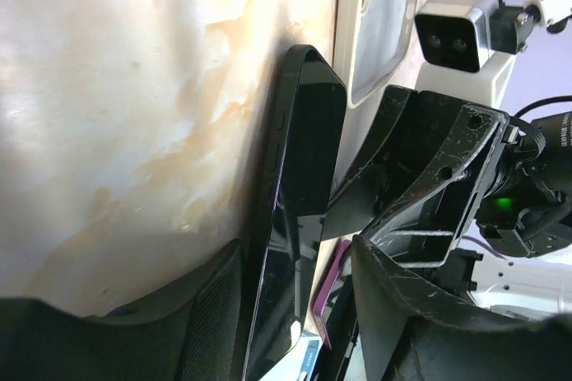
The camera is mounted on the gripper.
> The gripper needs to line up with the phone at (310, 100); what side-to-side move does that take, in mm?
Right 5 mm
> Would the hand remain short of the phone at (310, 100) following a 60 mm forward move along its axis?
No
